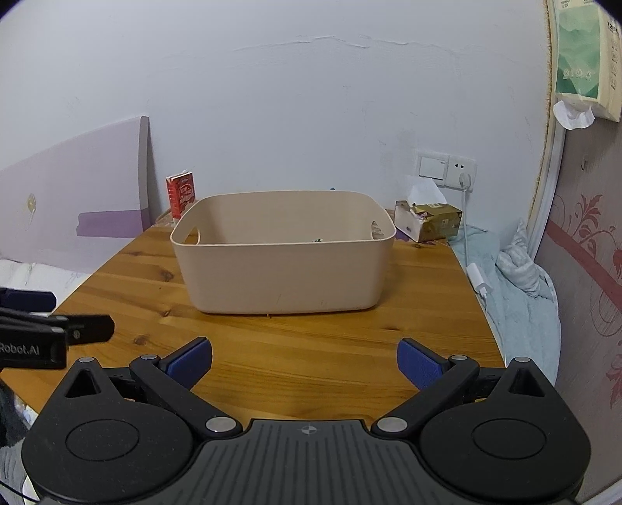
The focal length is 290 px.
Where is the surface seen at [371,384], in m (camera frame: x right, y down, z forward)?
(0.073, 0.126, 0.309)

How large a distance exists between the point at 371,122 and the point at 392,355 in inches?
23.07

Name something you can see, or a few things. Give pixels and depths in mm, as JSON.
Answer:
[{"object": "wall socket", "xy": [452, 168], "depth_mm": 680}, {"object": "tissue box", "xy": [428, 225], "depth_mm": 587}]

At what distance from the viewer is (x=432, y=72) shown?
55.6 centimetres

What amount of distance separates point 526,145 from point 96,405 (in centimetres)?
95.0

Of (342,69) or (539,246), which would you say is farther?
(539,246)

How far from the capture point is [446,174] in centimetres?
69.2

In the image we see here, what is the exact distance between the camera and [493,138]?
1.998 ft

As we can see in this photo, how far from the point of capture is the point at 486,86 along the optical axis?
0.537 meters

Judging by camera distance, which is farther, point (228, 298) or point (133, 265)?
point (133, 265)

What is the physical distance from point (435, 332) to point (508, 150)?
24.43 inches

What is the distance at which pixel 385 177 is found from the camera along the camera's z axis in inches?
28.91

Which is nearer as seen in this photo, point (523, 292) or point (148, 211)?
point (523, 292)

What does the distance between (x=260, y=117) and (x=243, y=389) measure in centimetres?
67.9

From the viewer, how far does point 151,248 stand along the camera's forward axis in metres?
0.583

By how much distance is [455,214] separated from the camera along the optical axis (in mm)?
602

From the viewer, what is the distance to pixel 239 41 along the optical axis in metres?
0.579

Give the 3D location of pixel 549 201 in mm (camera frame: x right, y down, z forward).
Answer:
(704, -211, 604)
